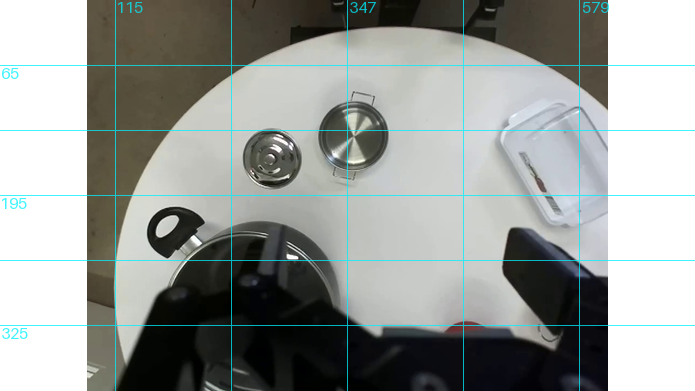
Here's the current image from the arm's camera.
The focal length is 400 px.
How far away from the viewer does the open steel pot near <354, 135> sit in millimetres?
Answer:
602
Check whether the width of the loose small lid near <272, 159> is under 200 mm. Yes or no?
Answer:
yes
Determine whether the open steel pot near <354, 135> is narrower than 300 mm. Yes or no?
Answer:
yes
